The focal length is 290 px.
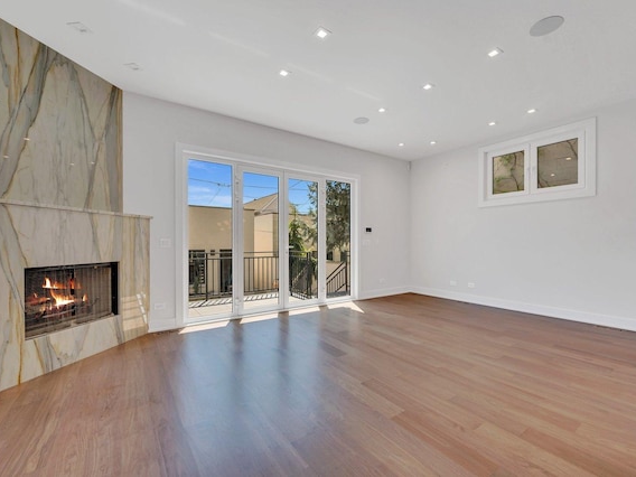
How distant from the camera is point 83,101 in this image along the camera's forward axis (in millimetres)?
3377

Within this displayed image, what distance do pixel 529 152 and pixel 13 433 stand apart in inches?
269

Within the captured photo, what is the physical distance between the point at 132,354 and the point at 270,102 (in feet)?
11.3

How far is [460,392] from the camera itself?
2.27m

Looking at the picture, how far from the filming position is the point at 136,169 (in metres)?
3.79

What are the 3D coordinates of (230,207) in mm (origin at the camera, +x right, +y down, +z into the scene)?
(-1359, -479, 4508)

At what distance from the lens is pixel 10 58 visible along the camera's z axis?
2.76 m

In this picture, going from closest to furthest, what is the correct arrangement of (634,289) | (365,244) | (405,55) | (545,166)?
1. (405,55)
2. (634,289)
3. (545,166)
4. (365,244)

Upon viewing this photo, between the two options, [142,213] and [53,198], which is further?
[142,213]

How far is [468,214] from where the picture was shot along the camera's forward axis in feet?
18.6

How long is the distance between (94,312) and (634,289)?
6.78 metres

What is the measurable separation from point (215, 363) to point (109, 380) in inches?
34.1

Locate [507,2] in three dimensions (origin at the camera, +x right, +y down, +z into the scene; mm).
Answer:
(1502, -1861, 2234)

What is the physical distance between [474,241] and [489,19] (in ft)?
13.2

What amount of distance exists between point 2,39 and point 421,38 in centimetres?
384

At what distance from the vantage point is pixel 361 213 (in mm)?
5964

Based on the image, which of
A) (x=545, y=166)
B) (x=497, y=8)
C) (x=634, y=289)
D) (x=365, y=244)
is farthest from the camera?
(x=365, y=244)

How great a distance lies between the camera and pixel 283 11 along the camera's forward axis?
93.6 inches

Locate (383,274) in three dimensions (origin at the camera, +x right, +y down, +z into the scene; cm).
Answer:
(147, 81, 636)

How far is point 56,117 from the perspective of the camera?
3.15 meters

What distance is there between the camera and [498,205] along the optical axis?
5.20 metres
